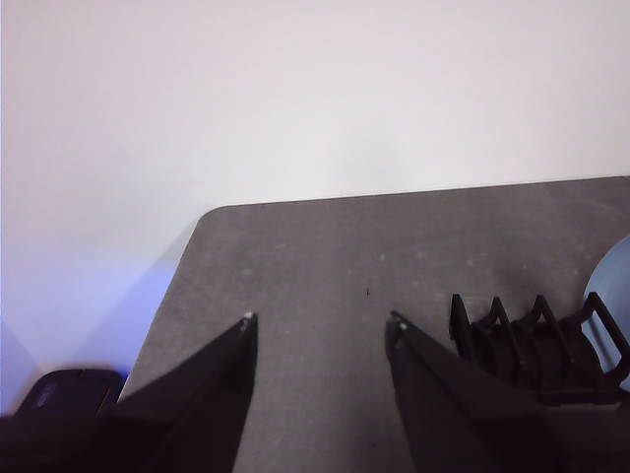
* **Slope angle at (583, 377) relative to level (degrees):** 7
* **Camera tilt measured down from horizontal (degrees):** 38
